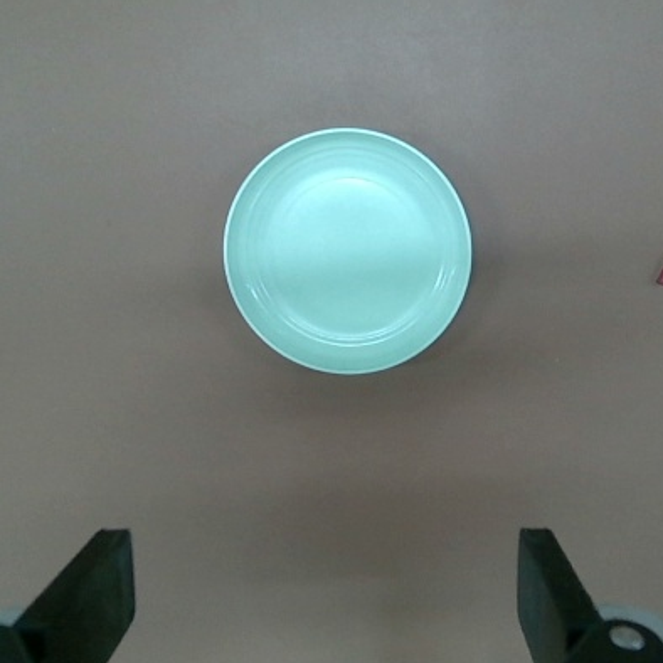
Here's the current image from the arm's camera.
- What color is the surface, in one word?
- Brown
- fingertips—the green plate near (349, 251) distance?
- Approx. 38.8 cm.
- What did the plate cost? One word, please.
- Unknown
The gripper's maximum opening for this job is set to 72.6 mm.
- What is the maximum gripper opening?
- 72.6 mm
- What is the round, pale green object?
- A plate
